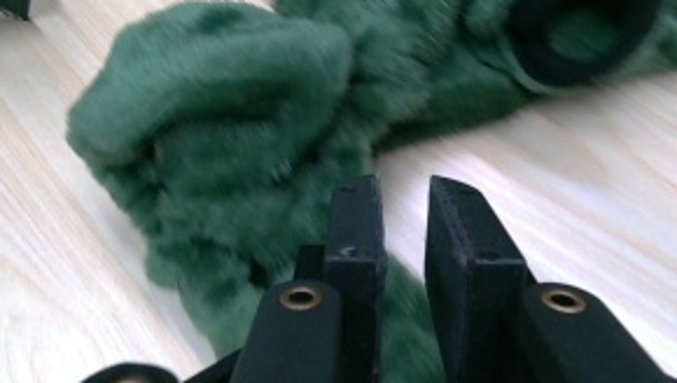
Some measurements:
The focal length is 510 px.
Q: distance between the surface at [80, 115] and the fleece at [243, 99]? Roughly 47 mm.
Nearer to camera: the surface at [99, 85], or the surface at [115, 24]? The surface at [99, 85].
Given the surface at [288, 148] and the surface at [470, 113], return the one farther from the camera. The surface at [470, 113].
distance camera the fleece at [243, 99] Roughly 131 mm.
